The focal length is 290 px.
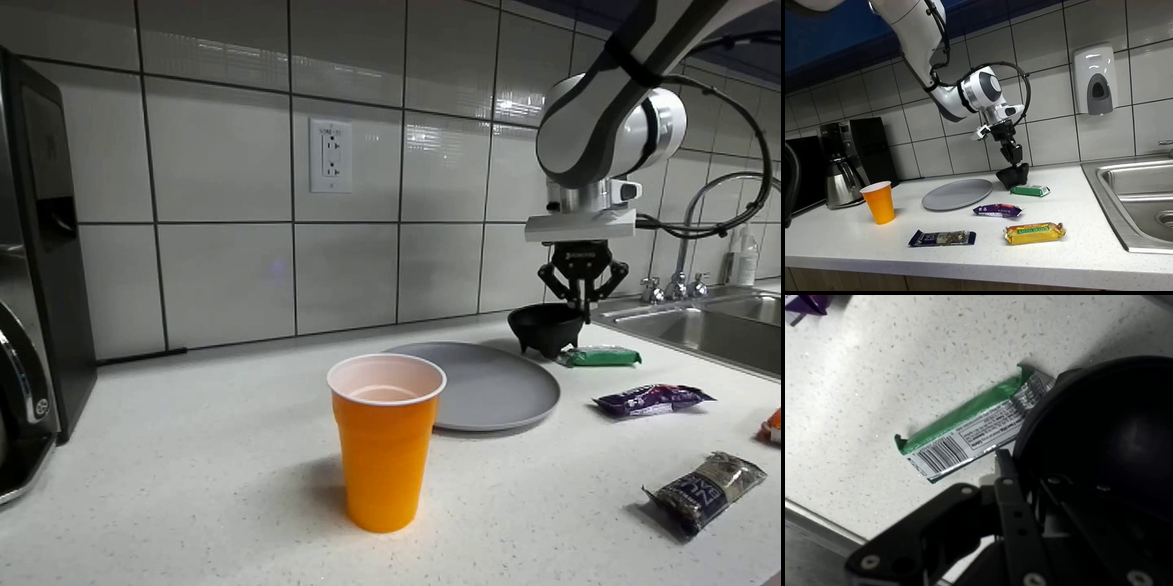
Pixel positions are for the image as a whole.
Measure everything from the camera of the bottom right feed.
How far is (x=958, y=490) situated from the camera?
122mm

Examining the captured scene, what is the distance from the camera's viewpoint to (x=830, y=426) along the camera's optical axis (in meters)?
0.247

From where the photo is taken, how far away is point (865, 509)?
0.959 ft

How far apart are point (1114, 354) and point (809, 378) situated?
22.7cm

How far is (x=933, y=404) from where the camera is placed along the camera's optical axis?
23.0 cm

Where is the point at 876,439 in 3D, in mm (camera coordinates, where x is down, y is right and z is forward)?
(-1, -88, 250)

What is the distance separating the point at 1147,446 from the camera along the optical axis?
0.602 ft

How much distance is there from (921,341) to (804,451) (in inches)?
6.06

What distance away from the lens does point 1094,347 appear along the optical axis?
0.201 m

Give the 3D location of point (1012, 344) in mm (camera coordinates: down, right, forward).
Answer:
(-66, 23, 204)

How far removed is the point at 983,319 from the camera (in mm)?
197

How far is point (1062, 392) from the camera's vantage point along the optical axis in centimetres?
14.5

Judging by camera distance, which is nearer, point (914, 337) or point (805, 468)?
point (914, 337)

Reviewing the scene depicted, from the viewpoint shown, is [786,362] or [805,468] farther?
[805,468]

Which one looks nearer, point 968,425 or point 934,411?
point 968,425

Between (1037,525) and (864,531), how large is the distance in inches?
10.51

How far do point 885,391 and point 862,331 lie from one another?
0.046 m
